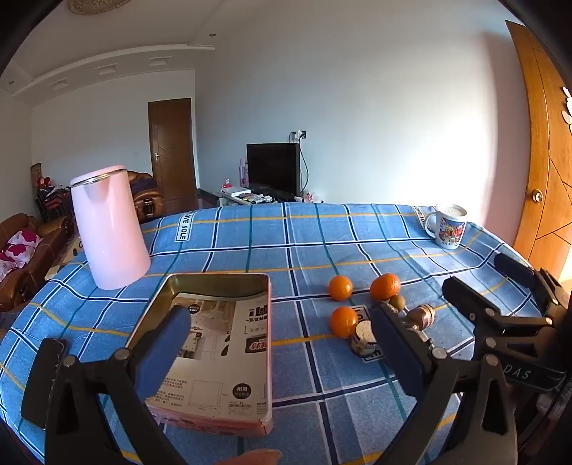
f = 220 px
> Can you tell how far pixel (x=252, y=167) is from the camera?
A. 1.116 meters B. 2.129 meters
B
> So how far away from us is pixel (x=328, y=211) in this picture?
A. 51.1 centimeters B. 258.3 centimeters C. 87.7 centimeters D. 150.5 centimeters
A
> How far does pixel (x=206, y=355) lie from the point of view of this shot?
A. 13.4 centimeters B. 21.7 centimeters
B
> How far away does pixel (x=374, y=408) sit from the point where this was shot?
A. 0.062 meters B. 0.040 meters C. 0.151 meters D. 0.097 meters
C
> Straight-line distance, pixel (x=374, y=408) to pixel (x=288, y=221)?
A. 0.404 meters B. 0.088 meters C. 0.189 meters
A
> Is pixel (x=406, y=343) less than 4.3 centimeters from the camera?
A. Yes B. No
B
